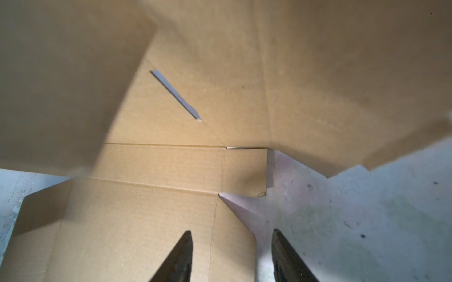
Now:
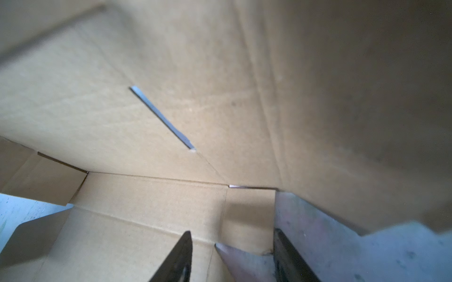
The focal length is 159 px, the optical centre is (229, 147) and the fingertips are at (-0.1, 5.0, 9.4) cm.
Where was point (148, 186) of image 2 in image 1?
[150, 153]
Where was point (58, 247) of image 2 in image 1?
[71, 211]
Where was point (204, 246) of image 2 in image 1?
[210, 196]
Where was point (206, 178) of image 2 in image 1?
[206, 143]
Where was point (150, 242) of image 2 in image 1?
[161, 198]
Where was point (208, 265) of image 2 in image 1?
[214, 209]
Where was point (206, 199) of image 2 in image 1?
[207, 160]
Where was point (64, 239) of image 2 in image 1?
[75, 204]
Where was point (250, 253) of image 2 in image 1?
[248, 196]
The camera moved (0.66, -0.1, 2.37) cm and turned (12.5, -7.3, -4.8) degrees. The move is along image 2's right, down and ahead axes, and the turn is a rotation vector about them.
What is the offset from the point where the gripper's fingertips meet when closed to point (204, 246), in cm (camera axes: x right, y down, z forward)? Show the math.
In image 1: (210, 196)
Lens distortion: small, but non-square pixels can throw off triangulation
Depth by eye: about 11.2 cm
Right of the camera: about -1.8 cm
Down from the camera: about 6.5 cm
Offset = (right, down, depth) - fingertips = (-1.8, 6.5, 11.2) - (-0.1, 5.0, 9.4) = (-1.7, 1.5, 1.8) cm
Would the fingertips close on that exact spot? no
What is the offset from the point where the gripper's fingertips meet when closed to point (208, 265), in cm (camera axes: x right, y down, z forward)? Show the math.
In image 1: (214, 209)
Lens distortion: small, but non-square pixels can throw off triangulation
Depth by eye: about 10.7 cm
Right of the camera: about -1.5 cm
Down from the camera: about 7.4 cm
Offset = (right, down, depth) - fingertips = (-1.5, 7.4, 10.7) - (-0.1, 5.0, 9.4) = (-1.4, 2.4, 1.3) cm
Would the fingertips close on that exact spot? no
